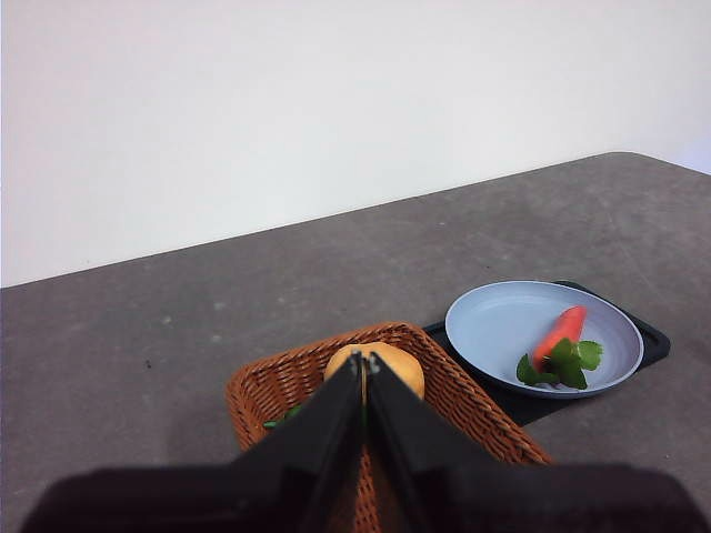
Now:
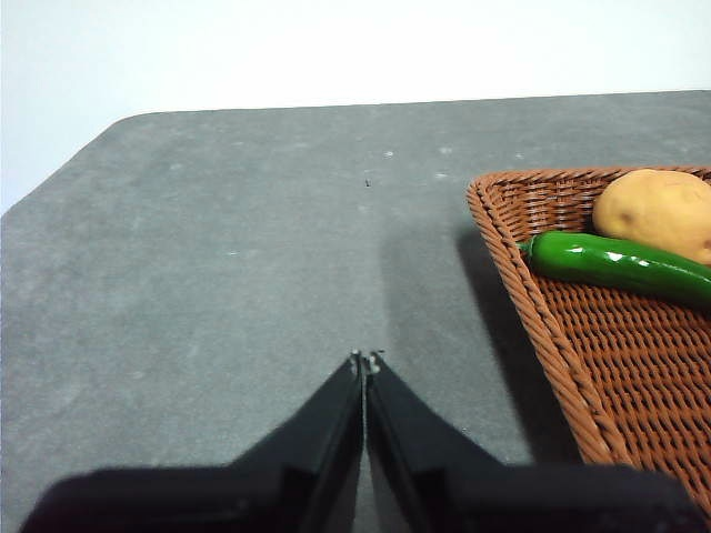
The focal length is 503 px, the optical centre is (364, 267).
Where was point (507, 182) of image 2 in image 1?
[258, 371]
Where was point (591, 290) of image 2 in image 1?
hidden
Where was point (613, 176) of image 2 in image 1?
[336, 344]
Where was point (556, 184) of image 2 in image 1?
[296, 362]
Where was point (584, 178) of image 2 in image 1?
[316, 351]
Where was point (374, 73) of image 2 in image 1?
[142, 230]
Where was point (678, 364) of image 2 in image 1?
hidden
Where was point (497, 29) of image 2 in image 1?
[245, 178]
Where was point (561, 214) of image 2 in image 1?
[306, 382]
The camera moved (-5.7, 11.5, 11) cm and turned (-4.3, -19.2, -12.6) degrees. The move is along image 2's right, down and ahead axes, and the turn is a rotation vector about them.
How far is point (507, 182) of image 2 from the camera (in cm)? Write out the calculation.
Match in image 1: (258, 371)
Lens distortion: small
Corrected for the turn = (258, 371) rotated by (4.3, 19.2, 12.6) degrees = (412, 324)
Disparity in y = 324 - 182 = 142 px
Pixels from centre = 324 - 267 = 57 px
Depth = (focal length * move down - pixels from centre * move ahead) / disparity = (503 * 11.5 - 57 * 11) / 142 = (5784.5 - 627) / 142 = 5157.5 / 142 = 36.3 cm
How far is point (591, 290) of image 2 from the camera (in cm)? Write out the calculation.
Match in image 1: hidden, so can't triangulate
Depth by eye ≈ 33.3 cm
